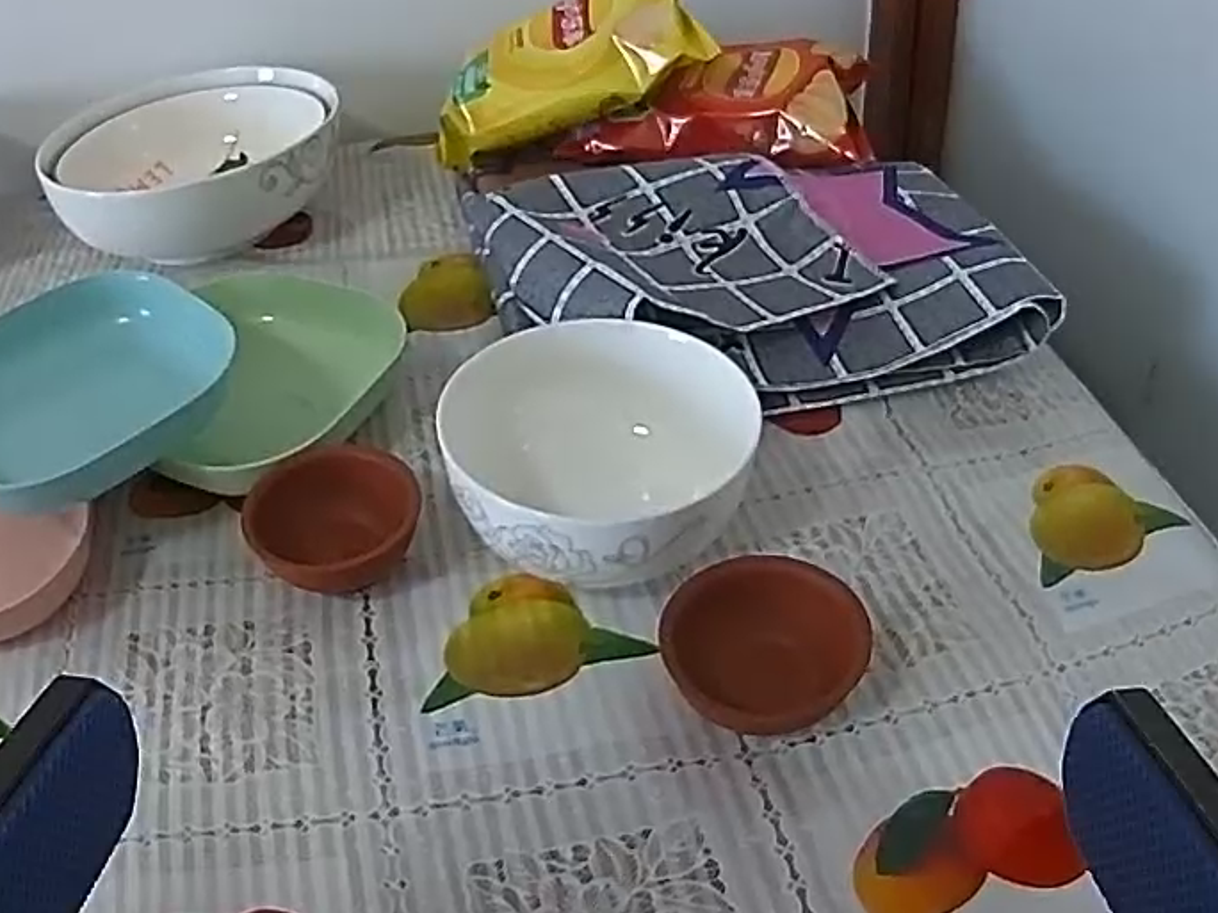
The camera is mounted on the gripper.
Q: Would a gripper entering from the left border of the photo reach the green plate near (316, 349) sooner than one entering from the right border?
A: yes
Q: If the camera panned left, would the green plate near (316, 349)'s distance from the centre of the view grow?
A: no
